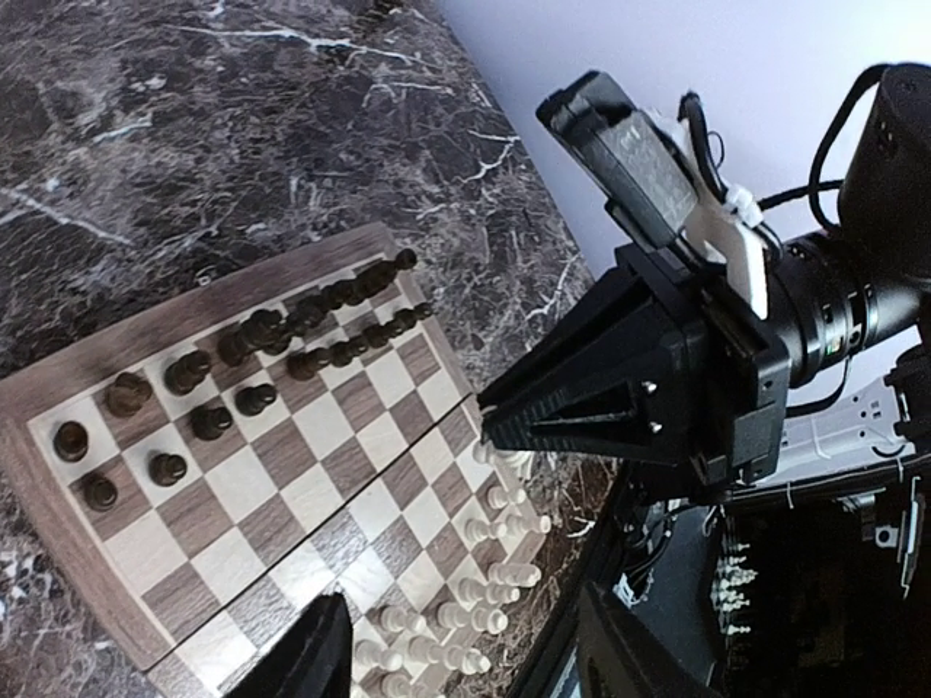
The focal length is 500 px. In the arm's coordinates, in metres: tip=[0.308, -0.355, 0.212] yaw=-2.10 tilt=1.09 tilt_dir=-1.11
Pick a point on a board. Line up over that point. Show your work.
Board: pixel (344, 490)
Spot straight below the gripper: (201, 570)
Gap right in the picture ≈ 0.080 m
Gap up in the picture ≈ 0.051 m
Picture right, in the arm's axes = (cos(yaw), sin(yaw)) = (cos(-2.10), sin(-2.10)) = (-0.505, -0.863)
Picture up, in the arm's axes = (-sin(yaw), cos(yaw)) = (0.863, -0.505)
Move = gap right × picture right + gap up × picture up = 0.080 × (-0.505, -0.863) + 0.051 × (0.863, -0.505) = (0.004, -0.095) m
New position = tip + move = (0.308, -0.355) + (0.004, -0.095) = (0.312, -0.450) m
Distance to move = √(0.004² + (-0.095)²) = 0.095 m
Already lined up (within 0.02 m)? 0.095 ≥ 0.02, so no
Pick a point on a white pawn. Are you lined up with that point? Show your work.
White pawn: pixel (396, 618)
Spot straight below the gripper: (201, 570)
Gap right in the picture ≈ 0.117 m
Gap up in the picture ≈ -0.023 m
Picture right, in the arm's axes = (cos(yaw), sin(yaw)) = (cos(-2.10), sin(-2.10)) = (-0.505, -0.863)
Picture up, in the arm's axes = (-sin(yaw), cos(yaw)) = (0.863, -0.505)
Move = gap right × picture right + gap up × picture up = 0.117 × (-0.505, -0.863) + (-0.023) × (0.863, -0.505) = (-0.079, -0.089) m
New position = tip + move = (0.308, -0.355) + (-0.079, -0.089) = (0.229, -0.444) m
Distance to move = √((-0.079)² + (-0.089)²) = 0.119 m
Lined up (within 0.02 m)? 0.119 ≥ 0.02, so no
